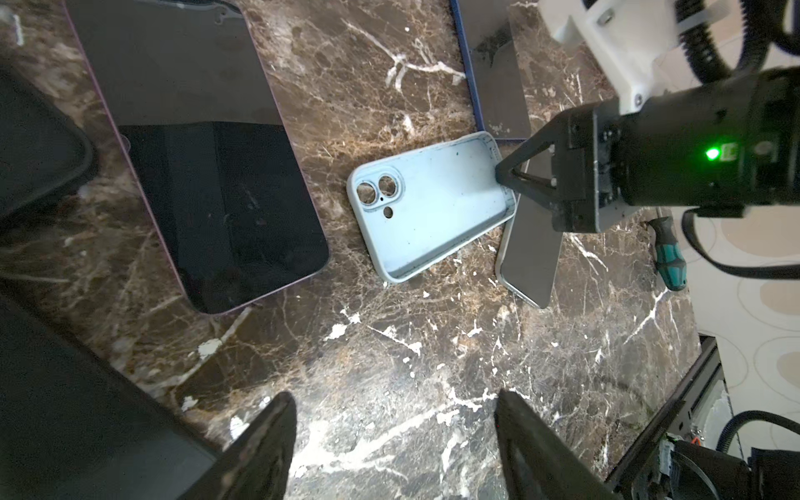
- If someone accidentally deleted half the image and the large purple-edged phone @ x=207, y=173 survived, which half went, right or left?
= right
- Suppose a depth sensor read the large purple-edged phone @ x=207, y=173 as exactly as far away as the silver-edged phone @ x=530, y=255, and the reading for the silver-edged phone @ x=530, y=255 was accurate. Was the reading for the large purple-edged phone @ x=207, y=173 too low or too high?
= too high
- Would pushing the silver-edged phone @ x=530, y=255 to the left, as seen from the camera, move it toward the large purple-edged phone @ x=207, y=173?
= yes
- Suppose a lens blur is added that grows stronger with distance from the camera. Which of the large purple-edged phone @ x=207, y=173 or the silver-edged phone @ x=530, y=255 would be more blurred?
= the silver-edged phone
